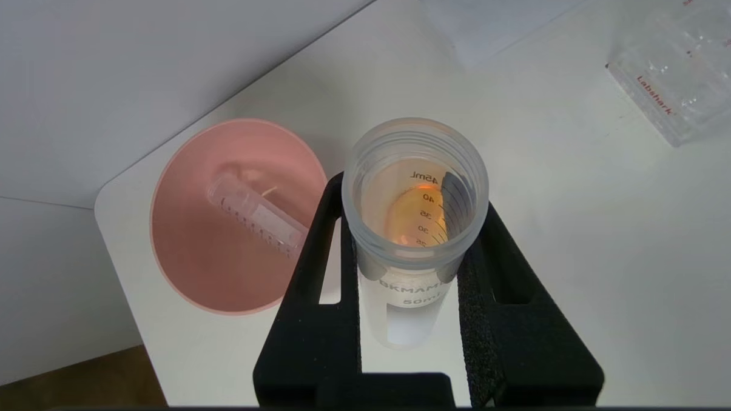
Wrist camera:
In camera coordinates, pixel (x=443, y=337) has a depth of 32.6 centimetres.
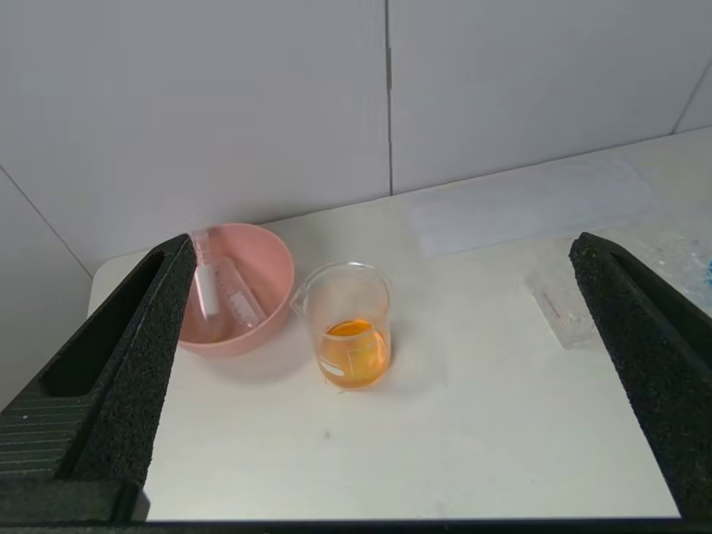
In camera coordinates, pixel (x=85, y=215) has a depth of 53.5 centimetres.
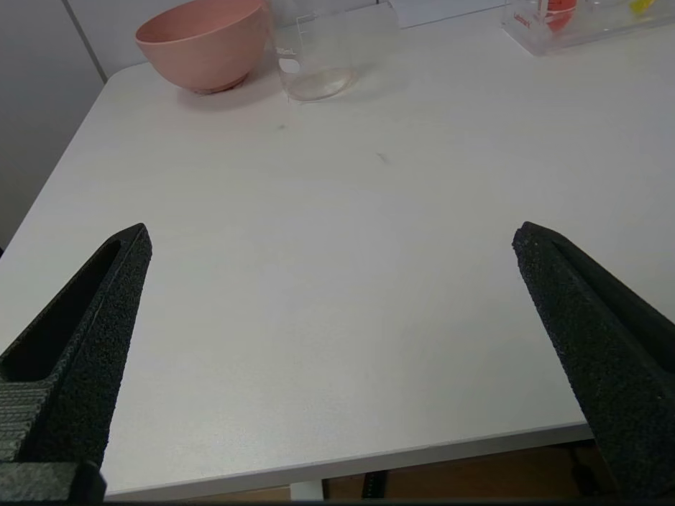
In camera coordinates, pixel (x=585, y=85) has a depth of 38.5 centimetres.
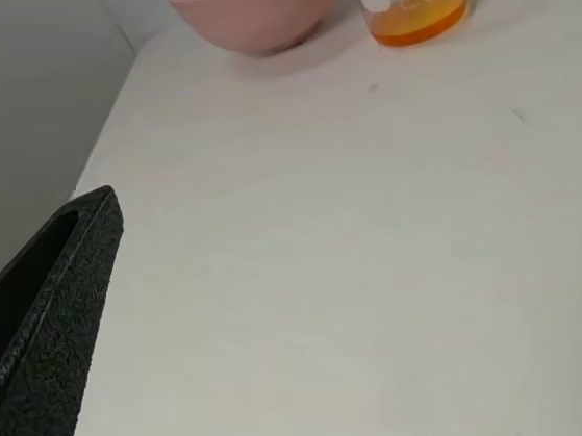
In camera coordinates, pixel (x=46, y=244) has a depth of 10.5 centimetres.
